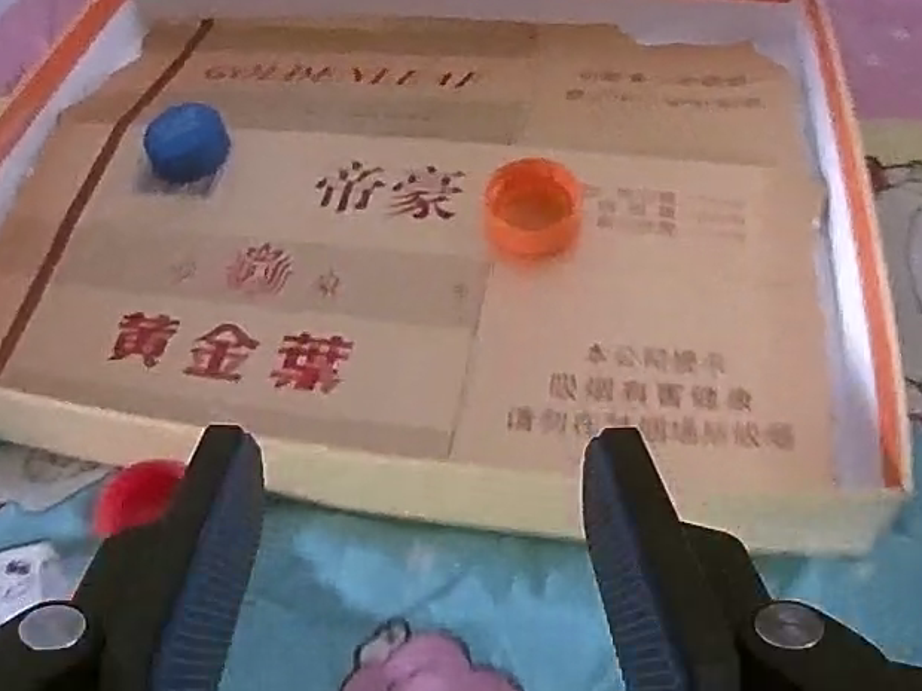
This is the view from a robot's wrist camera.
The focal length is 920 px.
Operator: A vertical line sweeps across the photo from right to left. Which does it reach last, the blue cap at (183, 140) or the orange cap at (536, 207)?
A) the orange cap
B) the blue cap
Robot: B)
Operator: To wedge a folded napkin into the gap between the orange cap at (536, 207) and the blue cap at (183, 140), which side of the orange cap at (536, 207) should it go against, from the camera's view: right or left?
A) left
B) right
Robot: A)
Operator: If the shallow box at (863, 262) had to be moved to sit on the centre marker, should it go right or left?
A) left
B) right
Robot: A)
